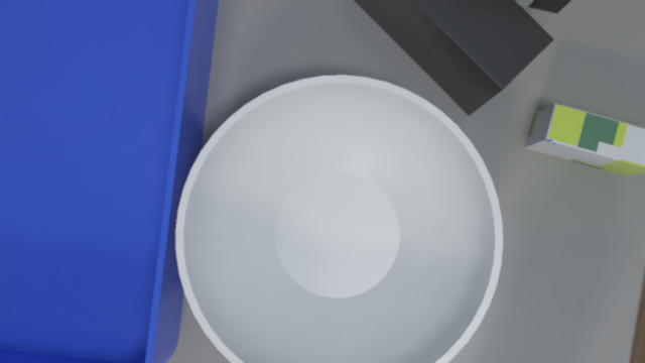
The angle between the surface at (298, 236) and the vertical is 90°.
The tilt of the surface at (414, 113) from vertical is 9°.
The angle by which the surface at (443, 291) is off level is 51°.
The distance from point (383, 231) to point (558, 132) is 0.11 meters.
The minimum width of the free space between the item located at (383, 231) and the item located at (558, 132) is 0.04 meters.
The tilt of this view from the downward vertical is 4°.
